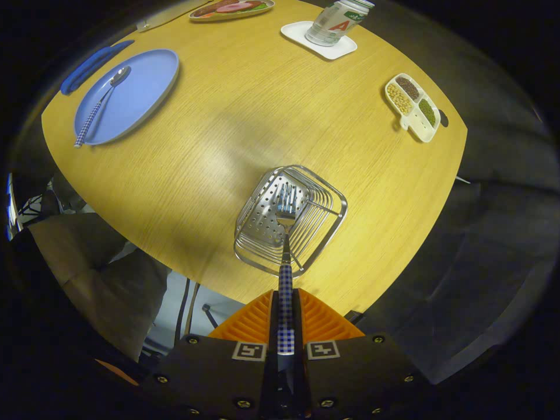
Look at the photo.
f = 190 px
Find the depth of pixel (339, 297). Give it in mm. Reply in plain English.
It's roughly 321 millimeters from the lens.
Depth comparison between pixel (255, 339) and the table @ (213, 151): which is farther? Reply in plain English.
I'd go with the table @ (213, 151).
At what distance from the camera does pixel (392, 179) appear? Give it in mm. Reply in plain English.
Estimated at 289 millimeters.
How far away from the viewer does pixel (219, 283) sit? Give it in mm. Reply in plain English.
Somewhere near 264 millimeters.
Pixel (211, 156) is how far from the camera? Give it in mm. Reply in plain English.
Estimated at 226 millimeters.
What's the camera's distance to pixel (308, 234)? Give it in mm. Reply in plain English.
277 millimeters or so.
